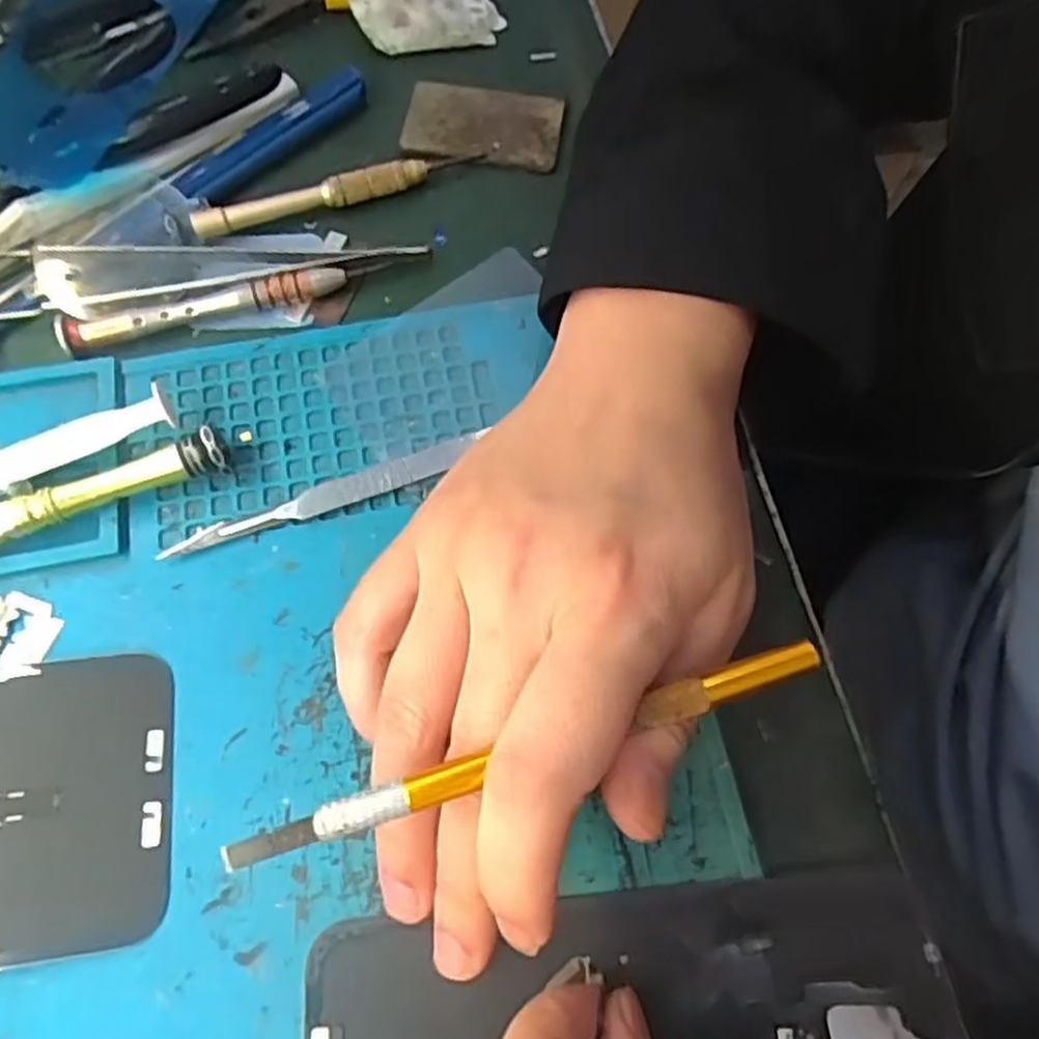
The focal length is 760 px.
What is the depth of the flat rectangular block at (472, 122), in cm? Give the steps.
Opposite edges: (406, 114), (561, 138)
Real span across the line of sight ≈ 6.1 cm
Apparent span = √((561 - 406)² + (138 - 114)²) = 157 px
Depth = focal length × real span / apparent span = 760 × 6.1 / 157 = 29.5 cm
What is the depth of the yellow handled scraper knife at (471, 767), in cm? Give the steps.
Opposite edges: (222, 858), (820, 655)
Real span across the line of sight ≈ 13.9 cm
Apparent span = √((820 - 222)² + (858 - 655)²) = 632 px
Depth = focal length × real span / apparent span = 760 × 13.9 / 632 = 16.7 cm
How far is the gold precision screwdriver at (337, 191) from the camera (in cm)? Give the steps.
Opposite edges: (192, 227), (486, 154)
Real span across the line of sight ≈ 11.0 cm
Apparent span = √((486 - 192)² + (227 - 154)²) = 303 px
Depth = focal length × real span / apparent span = 760 × 11.0 / 303 = 27.6 cm
